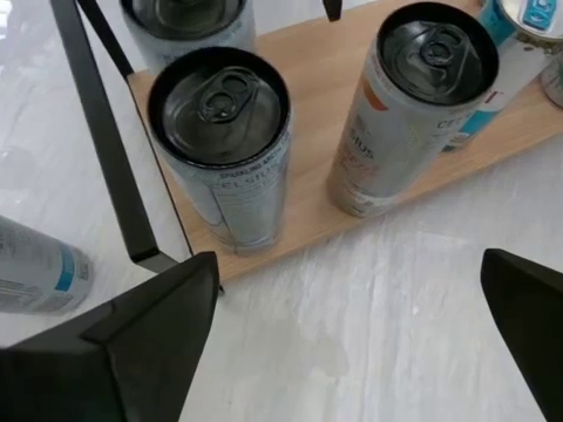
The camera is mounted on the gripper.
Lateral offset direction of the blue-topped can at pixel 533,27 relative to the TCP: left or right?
right

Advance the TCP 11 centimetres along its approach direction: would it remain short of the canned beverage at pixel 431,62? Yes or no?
no

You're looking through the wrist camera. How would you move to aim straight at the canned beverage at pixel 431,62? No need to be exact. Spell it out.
right by four centimetres, up by six centimetres

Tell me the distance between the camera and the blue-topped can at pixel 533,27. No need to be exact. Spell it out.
twenty centimetres

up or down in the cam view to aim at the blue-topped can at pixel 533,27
up

